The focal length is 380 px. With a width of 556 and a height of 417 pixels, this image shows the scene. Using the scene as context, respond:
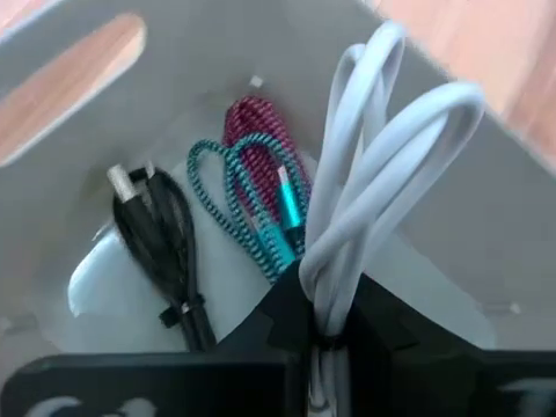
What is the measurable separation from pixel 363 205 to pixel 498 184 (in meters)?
0.070

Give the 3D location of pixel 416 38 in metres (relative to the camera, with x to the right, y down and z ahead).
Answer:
(0.076, -0.094, 0.206)

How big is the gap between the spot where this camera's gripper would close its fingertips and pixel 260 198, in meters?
0.047

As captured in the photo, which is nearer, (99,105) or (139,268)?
(99,105)

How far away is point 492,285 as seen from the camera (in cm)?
15.2

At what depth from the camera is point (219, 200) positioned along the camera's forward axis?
159 mm

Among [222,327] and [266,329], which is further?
[222,327]

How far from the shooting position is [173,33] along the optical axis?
11.8 cm

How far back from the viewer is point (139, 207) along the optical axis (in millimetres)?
136

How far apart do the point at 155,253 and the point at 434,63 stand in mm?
109

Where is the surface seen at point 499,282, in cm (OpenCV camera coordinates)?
(8.9, 3.0, 14.8)

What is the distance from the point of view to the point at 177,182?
0.518ft

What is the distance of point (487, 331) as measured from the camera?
0.545 ft

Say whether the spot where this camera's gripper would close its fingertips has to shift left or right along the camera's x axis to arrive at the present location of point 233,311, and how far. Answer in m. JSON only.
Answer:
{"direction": "left", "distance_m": 0.030}

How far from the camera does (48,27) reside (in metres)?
0.085

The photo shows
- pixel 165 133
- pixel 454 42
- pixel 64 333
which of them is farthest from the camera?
pixel 454 42

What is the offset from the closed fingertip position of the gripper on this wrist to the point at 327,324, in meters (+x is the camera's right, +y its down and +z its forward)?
(-0.001, 0.005, -0.028)

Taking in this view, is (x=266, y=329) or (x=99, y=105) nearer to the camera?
(x=266, y=329)

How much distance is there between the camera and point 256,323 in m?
0.069

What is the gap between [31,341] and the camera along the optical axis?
5.08 inches

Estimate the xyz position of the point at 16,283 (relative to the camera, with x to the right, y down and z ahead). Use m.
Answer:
(-0.091, 0.026, 0.131)

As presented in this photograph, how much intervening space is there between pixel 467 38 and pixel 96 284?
23.0 centimetres

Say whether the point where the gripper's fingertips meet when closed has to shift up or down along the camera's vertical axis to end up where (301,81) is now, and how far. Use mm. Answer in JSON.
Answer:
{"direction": "up", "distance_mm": 66}

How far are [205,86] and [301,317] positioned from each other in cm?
11.0

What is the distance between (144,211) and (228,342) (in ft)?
0.285

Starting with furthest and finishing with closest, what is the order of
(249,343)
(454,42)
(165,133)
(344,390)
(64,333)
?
(454,42) > (165,133) > (64,333) > (344,390) > (249,343)

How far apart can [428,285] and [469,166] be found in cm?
7.1
